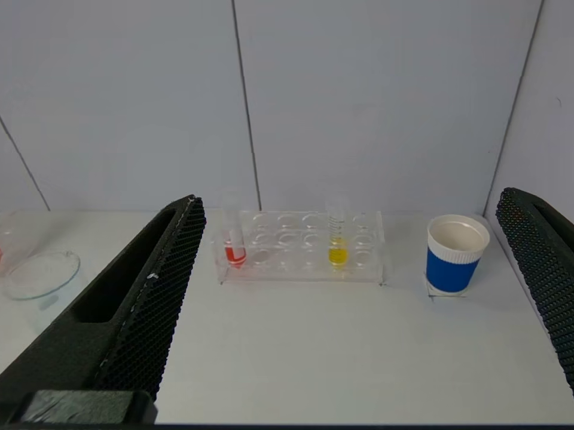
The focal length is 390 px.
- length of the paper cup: 10.6 centimetres
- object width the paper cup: 6.4 centimetres
